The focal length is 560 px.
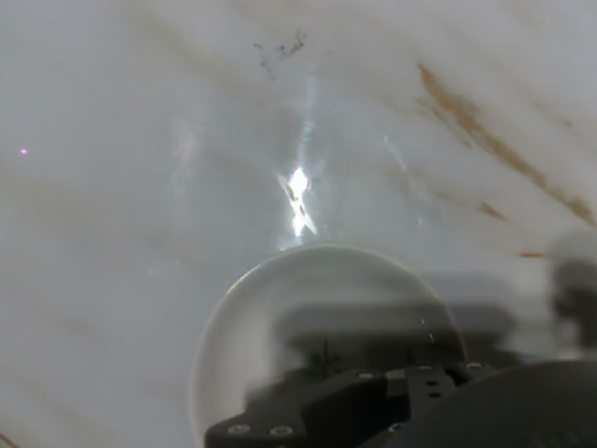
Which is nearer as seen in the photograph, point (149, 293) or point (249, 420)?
point (249, 420)

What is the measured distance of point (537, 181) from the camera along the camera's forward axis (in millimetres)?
227

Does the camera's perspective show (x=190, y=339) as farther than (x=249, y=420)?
Yes

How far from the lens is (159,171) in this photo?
229 millimetres

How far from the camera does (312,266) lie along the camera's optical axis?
217 millimetres

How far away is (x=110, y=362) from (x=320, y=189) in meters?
0.106

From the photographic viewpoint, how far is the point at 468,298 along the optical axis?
0.737 feet

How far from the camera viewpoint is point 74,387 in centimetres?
22.4

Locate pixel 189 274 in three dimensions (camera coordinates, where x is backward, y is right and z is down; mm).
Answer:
(-226, -43, 20)

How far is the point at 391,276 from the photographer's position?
0.716ft

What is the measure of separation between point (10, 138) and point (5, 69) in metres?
0.028

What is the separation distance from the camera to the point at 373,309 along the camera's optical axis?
21.3 cm

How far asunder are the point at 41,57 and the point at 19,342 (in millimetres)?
113

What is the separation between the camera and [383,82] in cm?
23.1

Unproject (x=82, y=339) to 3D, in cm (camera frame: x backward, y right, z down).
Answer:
(-22.5, -8.4, 4.5)

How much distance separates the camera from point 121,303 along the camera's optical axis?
0.741 ft

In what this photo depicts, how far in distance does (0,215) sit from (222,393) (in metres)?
0.111

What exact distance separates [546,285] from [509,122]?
0.069 m

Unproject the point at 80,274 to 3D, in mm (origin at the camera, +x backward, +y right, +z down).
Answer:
(-227, -85, 20)

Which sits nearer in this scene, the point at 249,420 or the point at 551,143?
the point at 249,420

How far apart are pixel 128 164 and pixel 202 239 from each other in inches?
1.64
